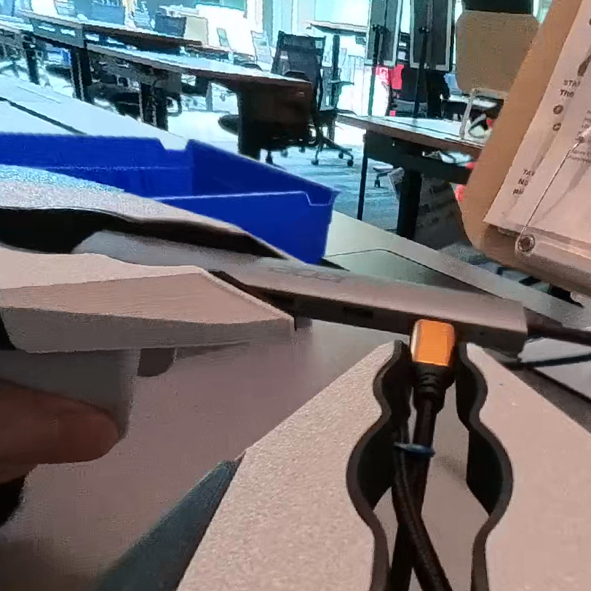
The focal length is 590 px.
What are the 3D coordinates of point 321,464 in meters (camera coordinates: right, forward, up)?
(0.005, 0.091, -0.027)

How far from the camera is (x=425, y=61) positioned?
2.887 meters

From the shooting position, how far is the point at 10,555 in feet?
0.821

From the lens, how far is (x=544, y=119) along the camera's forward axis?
0.394m

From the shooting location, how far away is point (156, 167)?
60.2 centimetres

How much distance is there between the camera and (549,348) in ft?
1.499

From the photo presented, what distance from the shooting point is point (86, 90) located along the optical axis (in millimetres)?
5066

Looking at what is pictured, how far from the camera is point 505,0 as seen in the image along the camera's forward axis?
184.5cm

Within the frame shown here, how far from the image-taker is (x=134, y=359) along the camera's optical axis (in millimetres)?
171

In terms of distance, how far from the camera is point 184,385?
38.6 centimetres

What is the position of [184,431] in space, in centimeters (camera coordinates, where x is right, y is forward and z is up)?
(-5.7, 33.6, -7.8)
